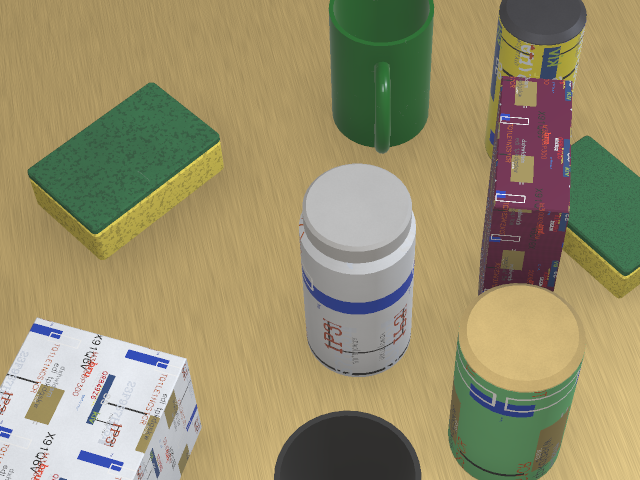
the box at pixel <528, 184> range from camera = 0.691 m
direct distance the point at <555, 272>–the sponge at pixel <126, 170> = 0.302 m
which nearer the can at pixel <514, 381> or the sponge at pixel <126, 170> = the can
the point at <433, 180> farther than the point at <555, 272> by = 0.185 m
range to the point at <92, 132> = 0.896 m
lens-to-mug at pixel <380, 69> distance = 0.851 m
